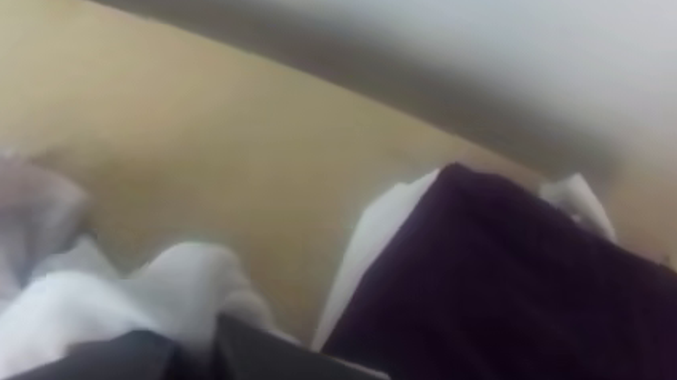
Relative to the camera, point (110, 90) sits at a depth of 37.7 centimetres.
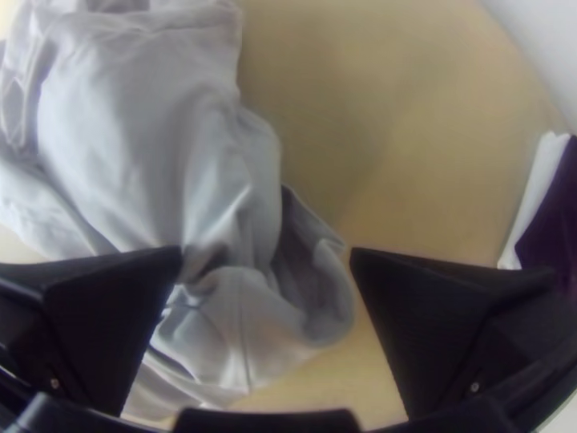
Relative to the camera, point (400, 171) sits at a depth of 19.9 centimetres.
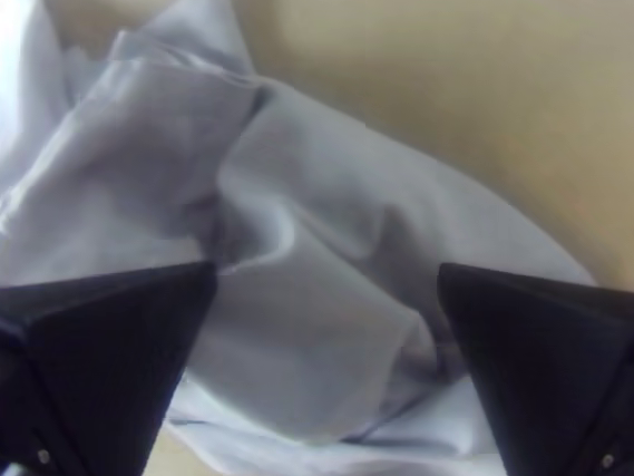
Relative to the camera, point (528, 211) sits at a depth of 15.9 centimetres.
